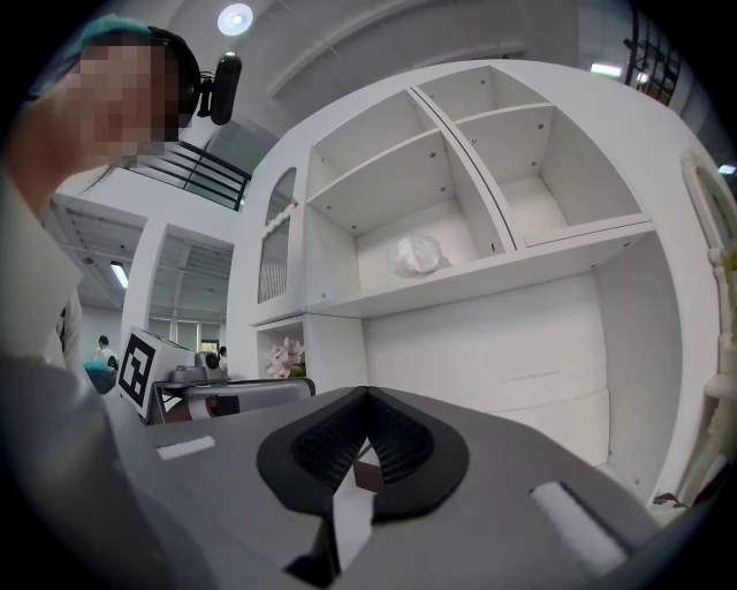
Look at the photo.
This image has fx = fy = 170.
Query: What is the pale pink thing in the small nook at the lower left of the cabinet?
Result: It looks like a pink flower.
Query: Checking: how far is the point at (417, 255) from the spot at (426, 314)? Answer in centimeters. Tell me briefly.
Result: ~26.6 cm
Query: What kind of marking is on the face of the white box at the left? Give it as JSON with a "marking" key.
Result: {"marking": "black and white square fiducial marker"}
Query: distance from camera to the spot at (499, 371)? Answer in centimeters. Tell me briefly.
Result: Somewhere near 35.4 cm.
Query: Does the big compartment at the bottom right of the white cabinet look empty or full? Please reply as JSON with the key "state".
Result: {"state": "empty"}
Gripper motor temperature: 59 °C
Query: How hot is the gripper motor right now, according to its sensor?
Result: 59 °C
